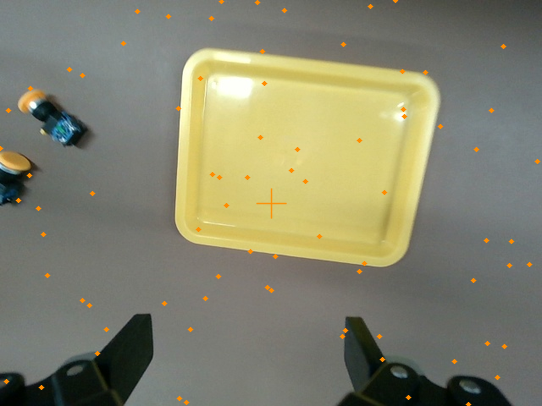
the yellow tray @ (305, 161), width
Roughly 33.8 cm
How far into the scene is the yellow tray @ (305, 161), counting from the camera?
Roughly 47.0 cm
